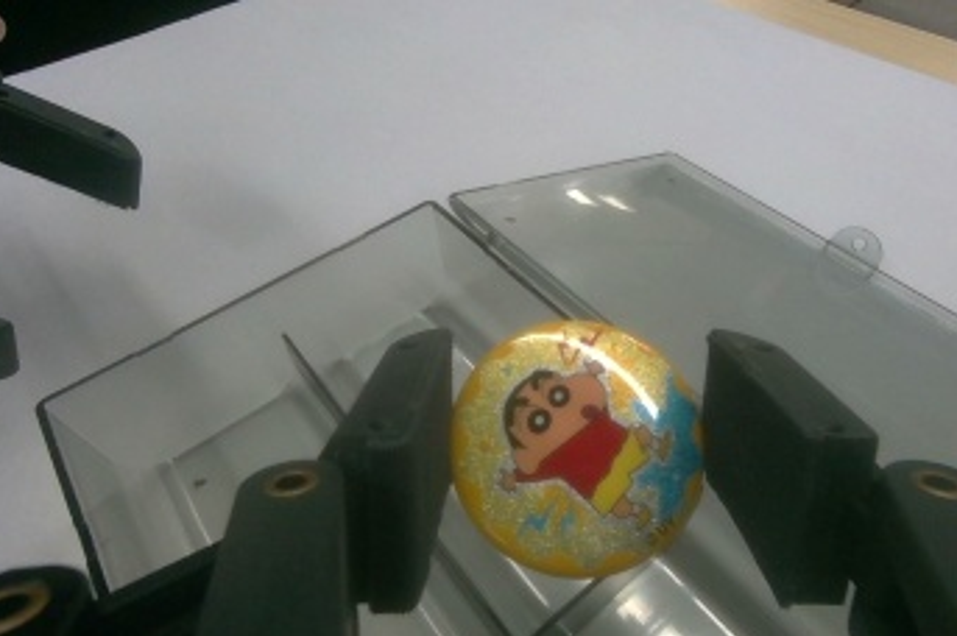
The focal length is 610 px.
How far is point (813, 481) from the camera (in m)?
0.068
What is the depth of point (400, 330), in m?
0.222
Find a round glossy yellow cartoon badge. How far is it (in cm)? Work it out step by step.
Pixel: (578, 458)
Edges: (577, 322), (577, 576)
Size in the image = 576 - 322 = 254 px
Actual size ≈ 3.7 cm
Depth = focal length * actual size / size in the image = 610 * 3.7 / 254 = 8.9 cm
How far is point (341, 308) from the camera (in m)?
0.200
